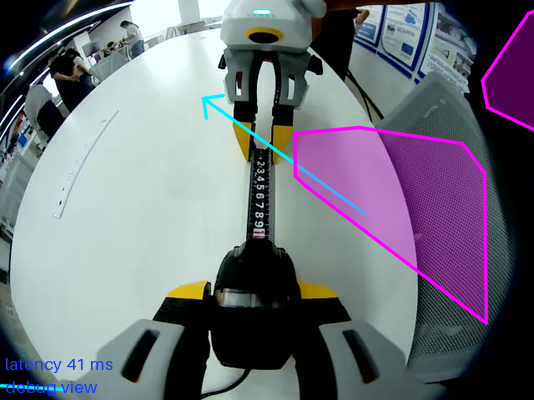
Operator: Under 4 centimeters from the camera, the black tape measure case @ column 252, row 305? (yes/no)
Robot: no
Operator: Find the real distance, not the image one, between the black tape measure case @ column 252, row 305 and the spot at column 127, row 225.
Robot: Roughly 17.7 centimeters.
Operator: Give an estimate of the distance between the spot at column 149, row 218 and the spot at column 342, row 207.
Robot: Close to 21.4 centimeters.
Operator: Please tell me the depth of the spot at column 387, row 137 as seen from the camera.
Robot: The spot at column 387, row 137 sits about 24.2 centimeters away.
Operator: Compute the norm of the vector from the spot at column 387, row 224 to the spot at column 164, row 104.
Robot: ~41.9 centimeters
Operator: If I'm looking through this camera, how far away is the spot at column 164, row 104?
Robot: It's roughly 27.3 centimeters from the lens.
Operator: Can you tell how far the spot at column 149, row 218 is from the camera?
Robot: Close to 16.8 centimeters.
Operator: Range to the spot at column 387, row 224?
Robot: I'd say 17.0 centimeters.
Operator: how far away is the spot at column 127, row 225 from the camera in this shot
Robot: 16.3 centimeters, roughly.
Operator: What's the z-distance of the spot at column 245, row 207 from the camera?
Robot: It's about 17.6 centimeters away.
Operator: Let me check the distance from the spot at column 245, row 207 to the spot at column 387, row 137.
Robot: The distance is about 28.6 centimeters.
